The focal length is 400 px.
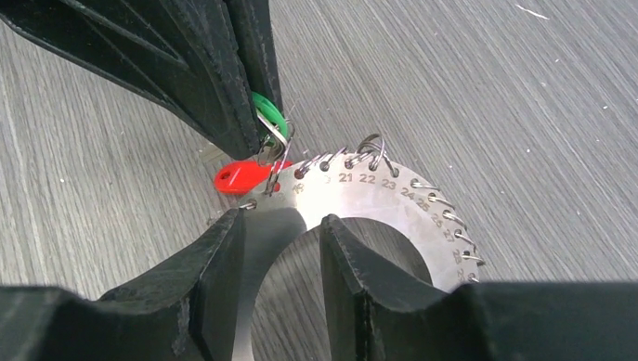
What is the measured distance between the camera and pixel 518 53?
280 millimetres

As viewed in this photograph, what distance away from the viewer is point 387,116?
245 millimetres

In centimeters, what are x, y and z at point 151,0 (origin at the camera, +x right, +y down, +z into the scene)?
(-3.9, -4.2, 8.9)

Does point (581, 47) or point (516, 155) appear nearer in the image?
point (516, 155)

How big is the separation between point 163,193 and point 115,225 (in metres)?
0.028

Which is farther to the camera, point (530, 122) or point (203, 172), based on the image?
point (530, 122)

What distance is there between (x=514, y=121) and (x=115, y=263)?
244 millimetres

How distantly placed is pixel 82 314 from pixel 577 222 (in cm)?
26.5

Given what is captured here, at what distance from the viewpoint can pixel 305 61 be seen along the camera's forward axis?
24.9 centimetres

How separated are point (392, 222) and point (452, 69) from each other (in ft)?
0.453

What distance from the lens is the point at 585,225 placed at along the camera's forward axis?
24.0 cm

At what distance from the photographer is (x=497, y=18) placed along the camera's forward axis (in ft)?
0.947

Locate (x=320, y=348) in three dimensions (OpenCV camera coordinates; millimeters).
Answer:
(1, 80, 193)

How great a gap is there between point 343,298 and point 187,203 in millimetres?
141

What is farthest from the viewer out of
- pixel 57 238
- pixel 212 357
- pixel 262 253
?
pixel 57 238

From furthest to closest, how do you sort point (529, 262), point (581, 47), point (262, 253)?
point (581, 47), point (529, 262), point (262, 253)

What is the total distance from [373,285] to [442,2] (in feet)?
0.860

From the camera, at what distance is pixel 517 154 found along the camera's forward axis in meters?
0.250

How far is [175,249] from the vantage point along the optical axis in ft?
0.646

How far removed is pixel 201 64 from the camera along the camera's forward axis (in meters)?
0.096

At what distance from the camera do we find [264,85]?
0.113m

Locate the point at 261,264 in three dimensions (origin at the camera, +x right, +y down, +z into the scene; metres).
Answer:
(-0.023, 0.034, 0.162)

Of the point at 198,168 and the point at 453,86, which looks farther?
the point at 453,86
